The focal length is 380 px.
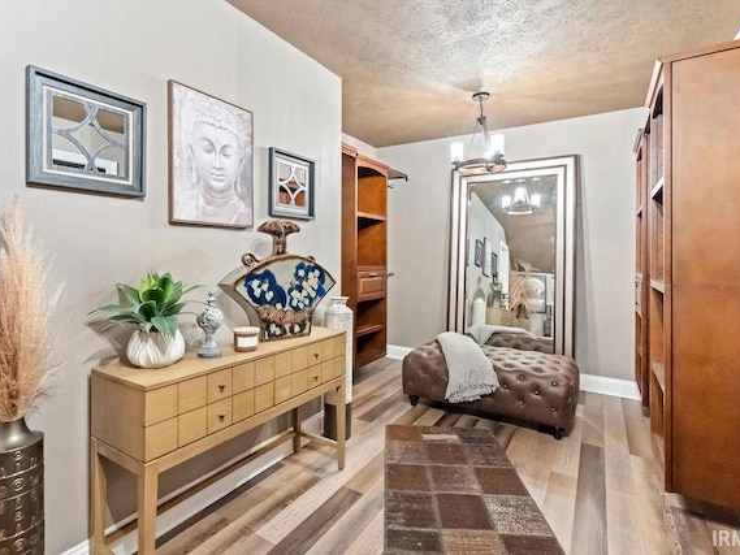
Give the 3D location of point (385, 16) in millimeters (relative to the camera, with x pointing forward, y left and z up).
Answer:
(2060, -82, 1420)

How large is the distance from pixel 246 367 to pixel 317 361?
50 cm

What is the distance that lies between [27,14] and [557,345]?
405 centimetres

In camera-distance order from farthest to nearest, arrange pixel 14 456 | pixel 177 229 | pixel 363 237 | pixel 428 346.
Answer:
1. pixel 363 237
2. pixel 428 346
3. pixel 177 229
4. pixel 14 456

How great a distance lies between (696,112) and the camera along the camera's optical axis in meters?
1.71

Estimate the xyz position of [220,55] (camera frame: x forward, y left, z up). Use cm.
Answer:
(192, 77, 114)

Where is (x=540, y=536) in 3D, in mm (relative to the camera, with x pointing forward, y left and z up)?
(1673, -740, -1127)

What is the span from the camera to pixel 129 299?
139 cm

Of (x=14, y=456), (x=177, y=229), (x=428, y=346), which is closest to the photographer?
(x=14, y=456)

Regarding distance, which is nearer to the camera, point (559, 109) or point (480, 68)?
point (480, 68)

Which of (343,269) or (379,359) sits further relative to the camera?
(379,359)

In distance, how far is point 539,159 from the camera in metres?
3.75

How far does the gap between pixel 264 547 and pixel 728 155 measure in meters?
2.58

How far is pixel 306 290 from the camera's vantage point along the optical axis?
2121 mm

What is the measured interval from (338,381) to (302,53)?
6.82ft

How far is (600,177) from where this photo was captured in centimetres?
359

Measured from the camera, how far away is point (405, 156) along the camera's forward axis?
4.55 metres

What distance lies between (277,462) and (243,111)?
2023 millimetres

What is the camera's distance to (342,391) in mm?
2221

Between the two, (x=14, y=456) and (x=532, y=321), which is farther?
(x=532, y=321)

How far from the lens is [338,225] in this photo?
2.81 metres

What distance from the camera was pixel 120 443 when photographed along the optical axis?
4.33 feet

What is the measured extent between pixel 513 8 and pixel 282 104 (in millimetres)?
1362
